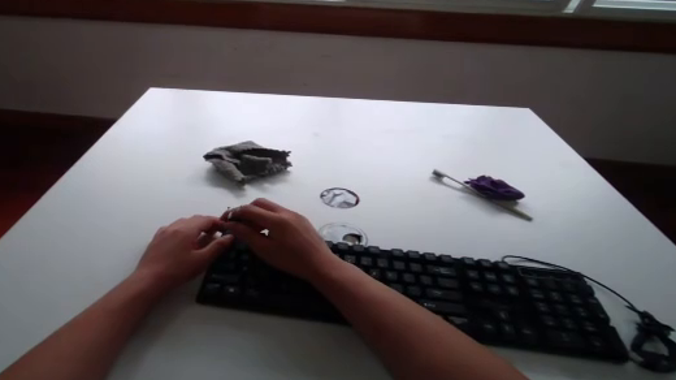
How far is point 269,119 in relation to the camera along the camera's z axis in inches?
34.44

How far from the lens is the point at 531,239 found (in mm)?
632

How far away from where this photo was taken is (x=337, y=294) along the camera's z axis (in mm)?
422

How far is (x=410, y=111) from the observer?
101.6 cm

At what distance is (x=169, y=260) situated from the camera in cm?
42.8

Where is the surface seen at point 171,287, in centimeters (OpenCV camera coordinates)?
(-18.0, 14.0, 42.3)

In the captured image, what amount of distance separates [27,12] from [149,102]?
137.1cm

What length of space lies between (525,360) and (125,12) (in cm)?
211.8

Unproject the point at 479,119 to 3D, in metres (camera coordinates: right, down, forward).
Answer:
(0.312, -0.216, 0.989)

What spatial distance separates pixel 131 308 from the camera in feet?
1.27

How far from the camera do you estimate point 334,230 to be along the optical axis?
1.918 feet

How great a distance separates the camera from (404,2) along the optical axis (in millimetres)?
1509

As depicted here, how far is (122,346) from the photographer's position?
1.248ft

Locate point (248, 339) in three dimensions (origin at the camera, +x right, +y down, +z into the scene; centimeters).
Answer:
(-9.3, 20.0, 41.9)
